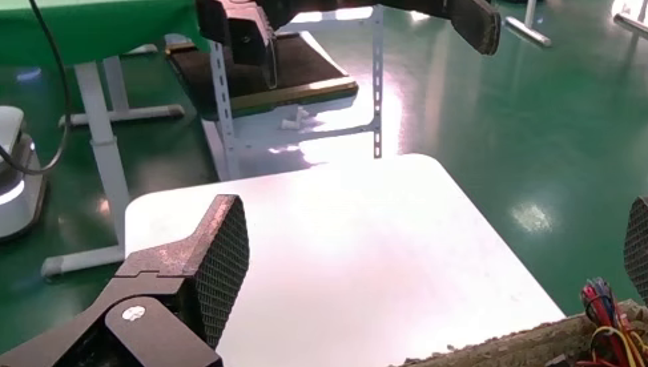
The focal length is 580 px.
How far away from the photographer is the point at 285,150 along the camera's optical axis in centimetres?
191.8

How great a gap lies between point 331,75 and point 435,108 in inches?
37.05

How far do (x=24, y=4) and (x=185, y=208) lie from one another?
2.177 ft

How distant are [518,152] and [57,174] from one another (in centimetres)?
184.8

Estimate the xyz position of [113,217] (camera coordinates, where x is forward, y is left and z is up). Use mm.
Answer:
(1777, 603, -98)

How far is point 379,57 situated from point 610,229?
3.437ft

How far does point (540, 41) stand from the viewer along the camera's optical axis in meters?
3.50

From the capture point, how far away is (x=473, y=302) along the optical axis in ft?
2.72

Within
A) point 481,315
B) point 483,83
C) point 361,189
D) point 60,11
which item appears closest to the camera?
point 481,315

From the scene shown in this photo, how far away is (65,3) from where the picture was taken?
4.404 feet

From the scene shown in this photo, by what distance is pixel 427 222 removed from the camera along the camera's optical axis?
3.225 feet

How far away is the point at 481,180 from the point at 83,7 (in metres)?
1.54

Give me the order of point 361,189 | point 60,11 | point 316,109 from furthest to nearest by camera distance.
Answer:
1. point 316,109
2. point 60,11
3. point 361,189

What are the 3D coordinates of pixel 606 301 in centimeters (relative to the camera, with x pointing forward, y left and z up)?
(41.0, -21.0, -8.8)

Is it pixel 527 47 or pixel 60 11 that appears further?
pixel 527 47

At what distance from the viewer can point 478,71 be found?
318.7cm

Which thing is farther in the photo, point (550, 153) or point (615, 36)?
point (615, 36)

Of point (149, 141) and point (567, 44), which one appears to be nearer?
point (149, 141)

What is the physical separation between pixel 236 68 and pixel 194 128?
1.886 ft

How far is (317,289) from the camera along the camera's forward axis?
87.0cm

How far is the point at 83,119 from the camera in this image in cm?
263.6

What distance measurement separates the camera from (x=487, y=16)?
28.8 centimetres

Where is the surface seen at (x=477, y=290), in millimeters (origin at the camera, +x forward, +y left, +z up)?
(849, -230, -160)
